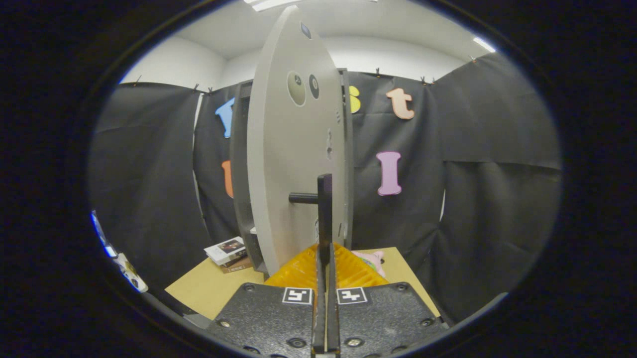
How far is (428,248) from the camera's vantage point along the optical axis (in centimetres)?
98.7

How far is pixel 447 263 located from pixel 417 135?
1.059 m

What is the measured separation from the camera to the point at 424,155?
0.909 meters

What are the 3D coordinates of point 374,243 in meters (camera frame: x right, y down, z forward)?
(0.360, 0.470, 1.039)

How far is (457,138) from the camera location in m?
0.689

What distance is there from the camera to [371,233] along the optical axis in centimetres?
102.6

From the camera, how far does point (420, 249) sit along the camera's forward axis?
39.21 inches

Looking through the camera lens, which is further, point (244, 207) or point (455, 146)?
point (455, 146)

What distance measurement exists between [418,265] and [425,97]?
4.906ft

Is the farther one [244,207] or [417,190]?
[417,190]

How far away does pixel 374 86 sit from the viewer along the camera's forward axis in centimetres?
86.4

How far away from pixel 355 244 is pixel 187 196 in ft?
4.026

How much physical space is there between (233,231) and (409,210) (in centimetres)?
117.6

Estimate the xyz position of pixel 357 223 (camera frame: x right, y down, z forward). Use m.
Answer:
(0.220, 0.280, 1.022)

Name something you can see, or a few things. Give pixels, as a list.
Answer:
- tan table (209,288)
- pink shoe (372,260)

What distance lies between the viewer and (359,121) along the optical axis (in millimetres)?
908

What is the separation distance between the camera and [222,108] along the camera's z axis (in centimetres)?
83.9

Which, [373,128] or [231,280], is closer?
[231,280]
